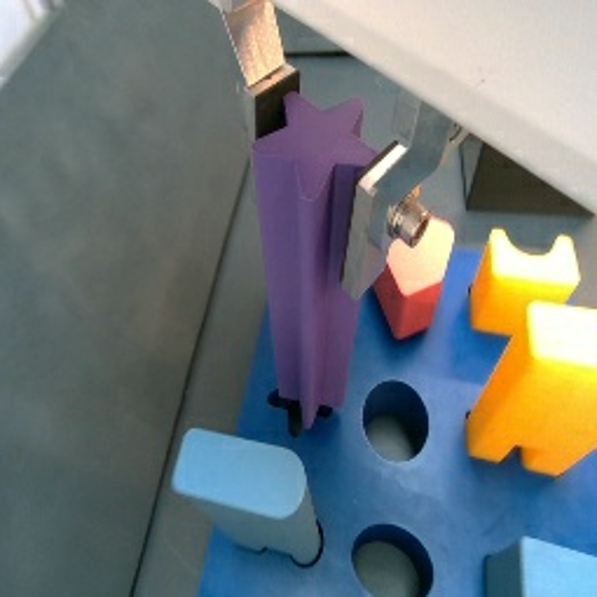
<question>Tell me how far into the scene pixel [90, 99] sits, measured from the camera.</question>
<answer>32.3 cm.</answer>
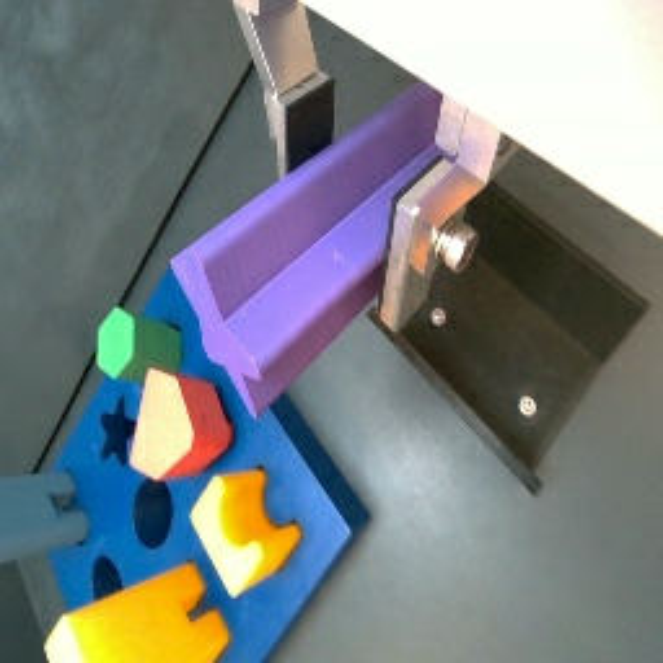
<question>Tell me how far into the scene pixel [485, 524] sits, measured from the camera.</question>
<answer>28.1 cm.</answer>
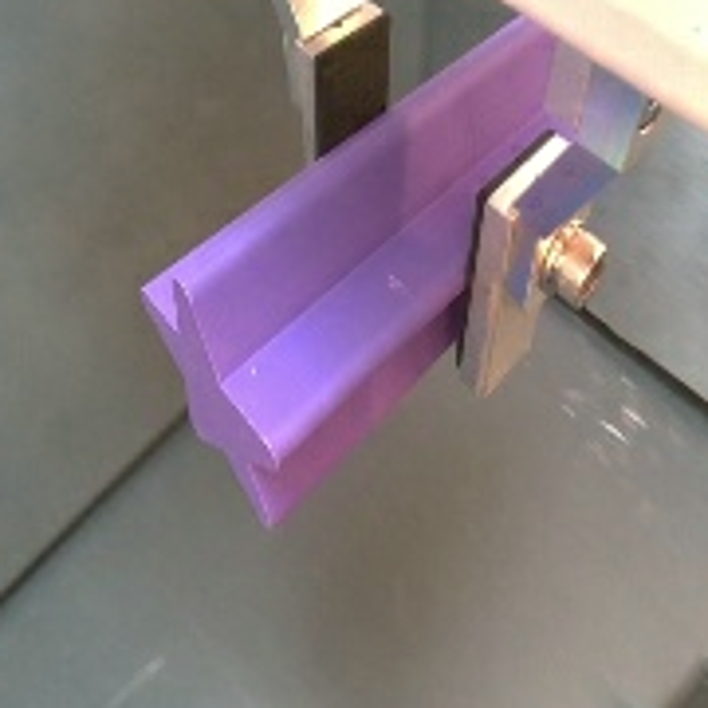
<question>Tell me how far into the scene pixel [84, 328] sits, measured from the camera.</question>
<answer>30.3 cm.</answer>
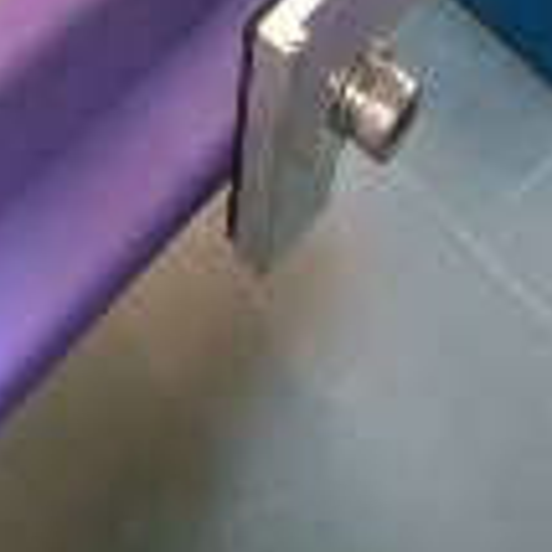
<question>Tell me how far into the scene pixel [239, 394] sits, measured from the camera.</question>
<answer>19.0 cm.</answer>
